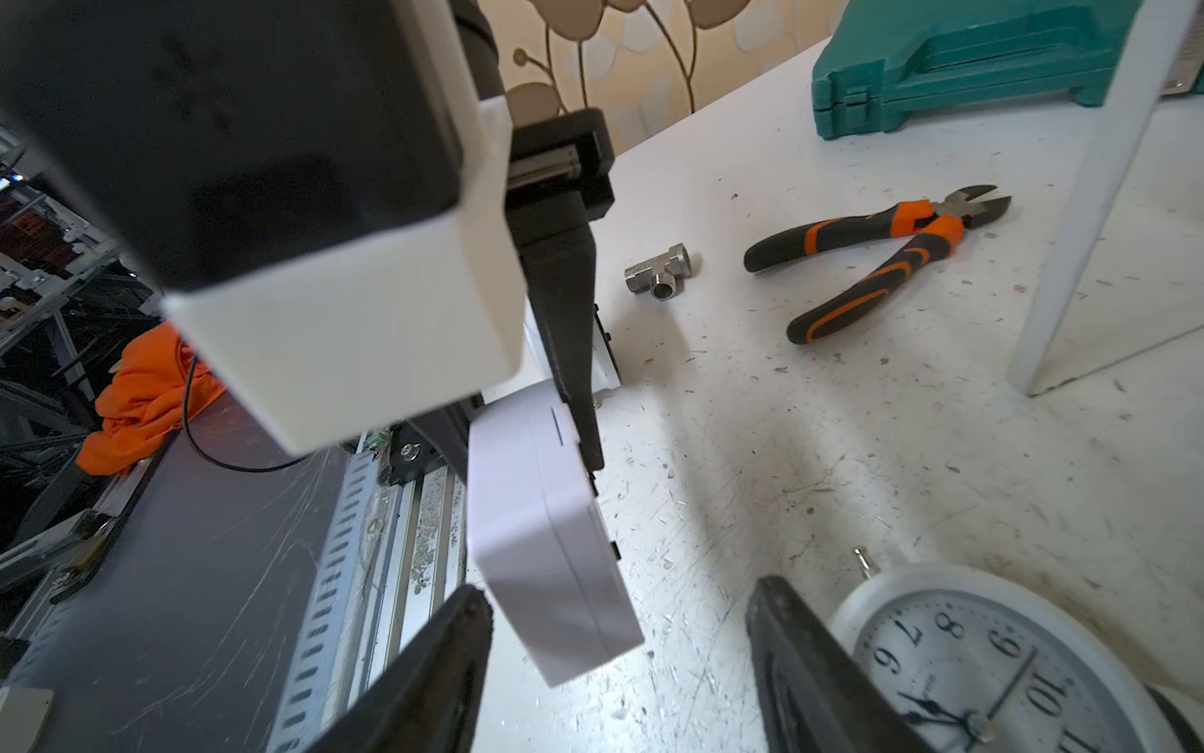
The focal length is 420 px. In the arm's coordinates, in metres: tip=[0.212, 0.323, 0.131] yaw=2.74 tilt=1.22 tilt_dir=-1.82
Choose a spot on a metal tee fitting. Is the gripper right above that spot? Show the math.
Metal tee fitting: at (662, 270)
Spot straight below the gripper: (614, 609)
Offset right in the image ≈ -0.001 m
Offset up in the image ≈ 0.244 m
Image right, in the arm's axes = (cos(yaw), sin(yaw)) = (cos(2.74), sin(2.74)) = (-0.920, 0.391)
Image up, in the arm's axes = (-sin(yaw), cos(yaw)) = (-0.391, -0.920)
Move = offset right * image right + offset up * image up = -0.001 * (-0.920, 0.391) + 0.244 * (-0.391, -0.920) = (-0.094, -0.225) m
Goal = tip + move = (0.212, 0.323) + (-0.094, -0.225) = (0.118, 0.098) m
Distance to move = sqrt((-0.094)^2 + (-0.225)^2) = 0.244 m
Lined up (within 0.02 m)? 0.244 >= 0.02, so no
